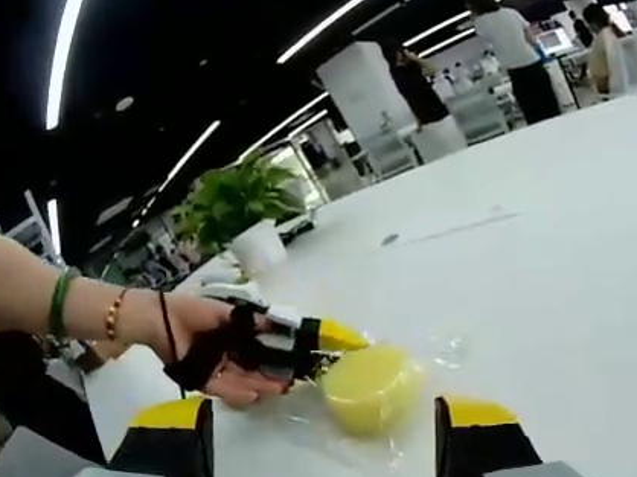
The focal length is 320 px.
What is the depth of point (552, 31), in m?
1.909
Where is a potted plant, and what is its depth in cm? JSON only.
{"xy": [235, 204], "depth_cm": 83.5}
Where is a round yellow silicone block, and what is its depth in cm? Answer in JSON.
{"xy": [374, 386], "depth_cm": 22.5}
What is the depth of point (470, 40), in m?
4.515
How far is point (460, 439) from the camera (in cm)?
7.5
